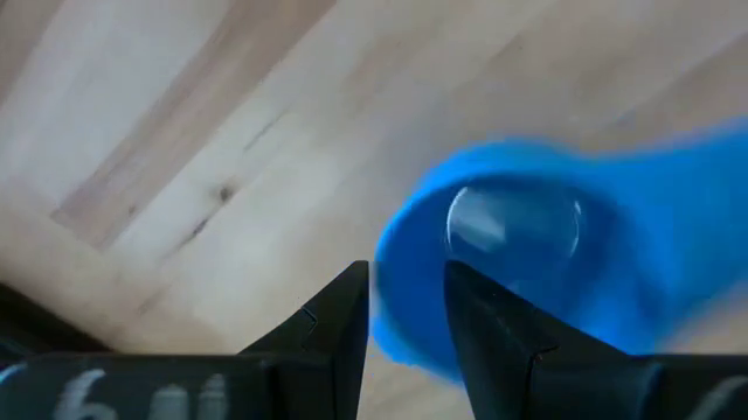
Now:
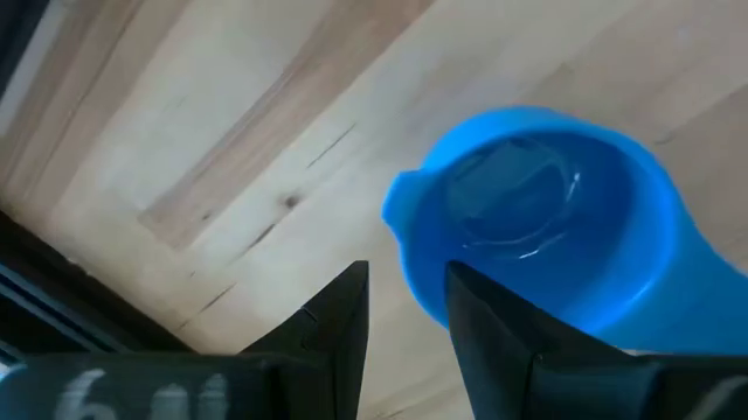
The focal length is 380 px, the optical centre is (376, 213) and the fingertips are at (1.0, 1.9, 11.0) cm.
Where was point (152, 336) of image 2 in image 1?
[79, 345]
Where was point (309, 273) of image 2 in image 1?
[251, 272]
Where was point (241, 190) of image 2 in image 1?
[168, 180]
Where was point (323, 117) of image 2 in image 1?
[252, 98]
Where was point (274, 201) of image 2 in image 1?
[205, 192]
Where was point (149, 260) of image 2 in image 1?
[67, 260]
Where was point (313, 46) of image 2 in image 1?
[235, 15]
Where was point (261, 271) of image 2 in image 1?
[198, 269]
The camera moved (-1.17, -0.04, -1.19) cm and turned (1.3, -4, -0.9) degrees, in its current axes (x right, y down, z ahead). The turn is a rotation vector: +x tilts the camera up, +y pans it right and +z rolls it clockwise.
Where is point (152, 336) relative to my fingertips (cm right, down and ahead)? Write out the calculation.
Match in image 1: (79, 345)
Lens distortion: small
Corrected for the turn = (79, 345) rotated by (-1.3, 4, 0.9) degrees = (116, 344)
Disparity in x = 116 - 152 = -36 px
Pixels from centre = 116 - 376 = -260 px
Depth = (focal length × move right - pixels from centre × move ahead) / disparity = (380 × (-1.17) - (-260) × (-1.19)) / (-36) = (-444.6 - 309.4) / (-36) = -754 / (-36) = 20.9 cm
Right of the camera ≈ -12.5 cm
Down from the camera ≈ 6.9 cm
Offset = (right, down, depth) - fingertips = (-12.5, 6.9, 20.9) - (1.0, 1.9, 11.0) = (-13.5, 5.0, 9.9) cm
Between the fingers? no
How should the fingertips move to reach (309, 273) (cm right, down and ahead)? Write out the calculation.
Match in image 1: (251, 272)
Lens distortion: small
Corrected for the turn = (251, 272) rotated by (-1.3, 4, 0.9) degrees = (278, 278)
Disparity in x = 278 - 309 = -31 px
Pixels from centre = 278 - 376 = -98 px
Depth = (focal length × move right - pixels from centre × move ahead) / disparity = (380 × (-1.17) - (-98) × (-1.19)) / (-31) = (-444.6 - 116.62) / (-31) = -561.22 / (-31) = 18.1 cm
Right of the camera = (x - centre x) × depth / focal length = (309 - 376) × 18.1 / 380 = -3.2 cm
Down from the camera = (y - centre y) × depth / focal length = (273 - 213) × 18.1 / 380 = 2.9 cm
Offset = (right, down, depth) - fingertips = (-3.2, 2.9, 18.1) - (1.0, 1.9, 11.0) = (-4.2, 1.0, 7.1) cm
Between the fingers? no
